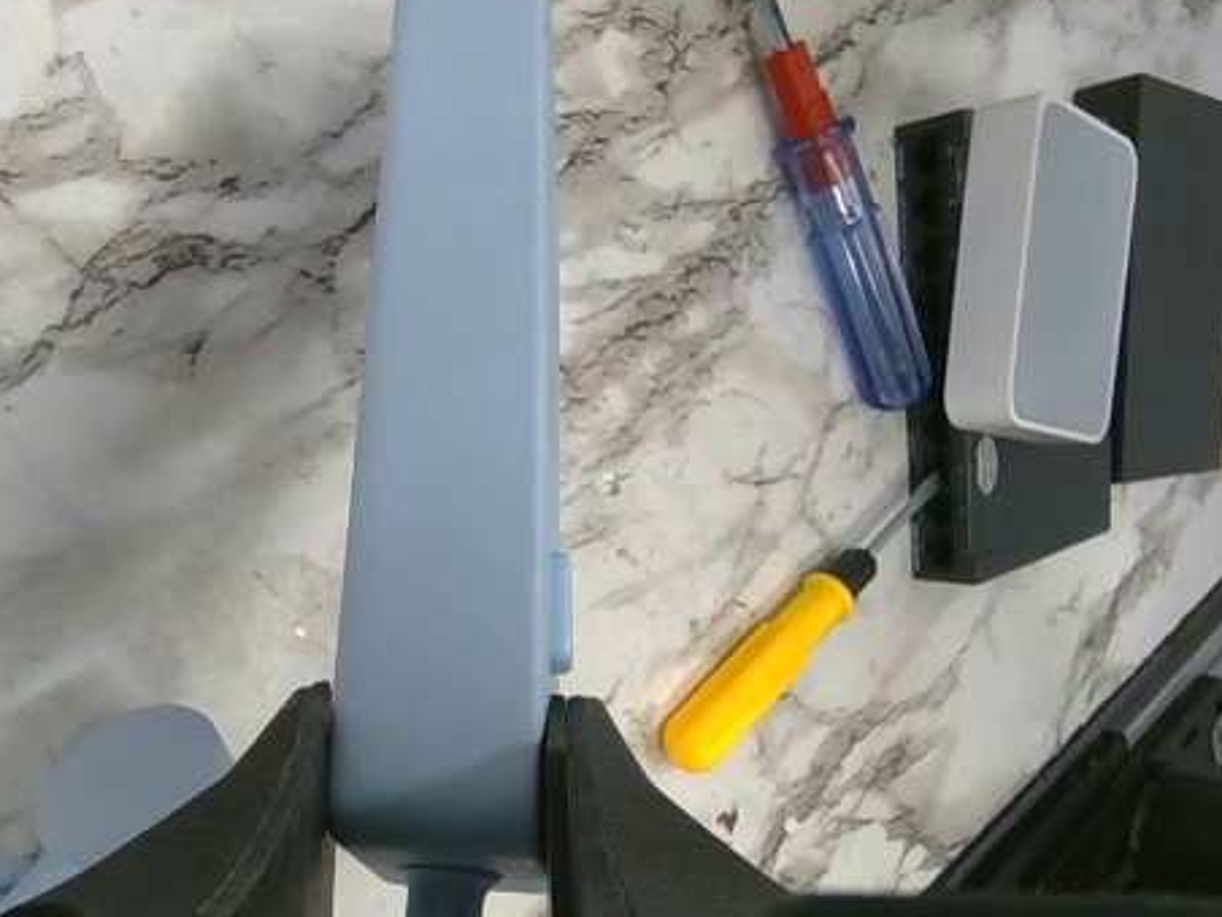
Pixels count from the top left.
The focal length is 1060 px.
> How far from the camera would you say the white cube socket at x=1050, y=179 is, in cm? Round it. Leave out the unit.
33
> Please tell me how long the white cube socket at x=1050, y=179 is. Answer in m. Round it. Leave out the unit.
0.11
